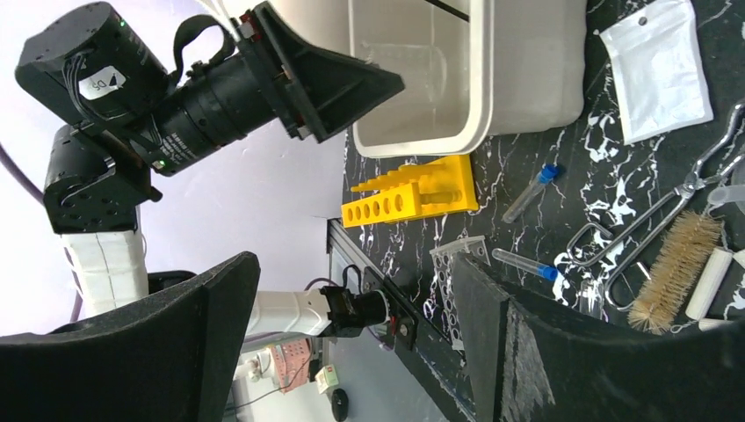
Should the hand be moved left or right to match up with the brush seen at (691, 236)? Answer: right
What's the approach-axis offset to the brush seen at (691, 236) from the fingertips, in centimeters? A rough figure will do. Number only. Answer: 7
